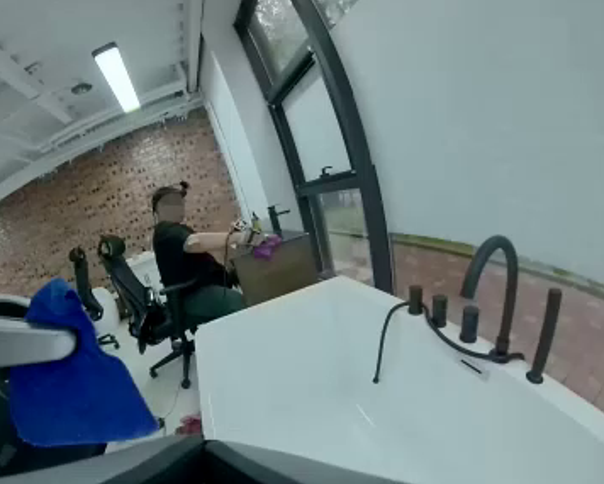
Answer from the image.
Operator: Do you think the cloth at 77,386 or point 131,284 is closer to the camera?
Robot: cloth at 77,386
Operator: Do you think point 112,167 or point 75,332 is closer to the camera?
Robot: point 75,332
Operator: Do you think point 219,357 or point 117,284 is closer to the camera?
Robot: point 219,357
Operator: Looking at this photo, what's the depth of point 172,106? Answer in m. Digits only.
Robot: 2.90
Operator: Point 85,184 is how far from the camera? Answer in m. Digits only.
Robot: 2.62
Operator: how far between the cloth at 77,386 and point 75,332
Answer in m. Digits only.
Robot: 0.04
